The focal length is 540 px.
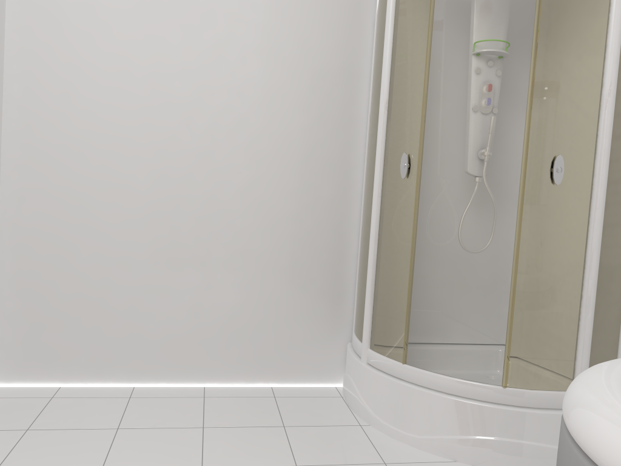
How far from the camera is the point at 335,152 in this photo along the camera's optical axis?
8.87ft

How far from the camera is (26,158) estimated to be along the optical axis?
2.44m

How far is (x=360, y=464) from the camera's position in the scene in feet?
6.47

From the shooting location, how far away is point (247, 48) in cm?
259

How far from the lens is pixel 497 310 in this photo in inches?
114

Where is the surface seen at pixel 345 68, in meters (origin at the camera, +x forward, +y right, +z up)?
(2.68, 0.18, 0.82)

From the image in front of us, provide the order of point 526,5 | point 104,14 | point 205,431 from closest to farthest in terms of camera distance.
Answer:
point 205,431 → point 104,14 → point 526,5

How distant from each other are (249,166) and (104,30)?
0.90m

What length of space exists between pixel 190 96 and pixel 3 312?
4.32 feet

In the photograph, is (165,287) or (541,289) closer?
(541,289)

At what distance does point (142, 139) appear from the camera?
2.53 metres

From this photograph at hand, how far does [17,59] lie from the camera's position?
241 centimetres

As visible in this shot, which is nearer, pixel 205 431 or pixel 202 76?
pixel 205 431

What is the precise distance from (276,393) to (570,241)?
4.94 ft

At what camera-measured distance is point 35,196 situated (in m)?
2.46

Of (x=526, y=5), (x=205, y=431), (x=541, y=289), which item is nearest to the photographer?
(x=541, y=289)

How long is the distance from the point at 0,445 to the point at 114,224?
1019 millimetres

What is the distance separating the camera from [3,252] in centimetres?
245

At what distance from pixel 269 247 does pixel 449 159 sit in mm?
1037

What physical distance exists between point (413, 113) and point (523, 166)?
19.5 inches

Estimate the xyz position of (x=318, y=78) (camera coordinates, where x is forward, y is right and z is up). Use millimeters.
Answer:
(2660, 37, 763)

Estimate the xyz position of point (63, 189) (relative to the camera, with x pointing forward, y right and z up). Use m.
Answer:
(2.48, -1.14, 0.20)
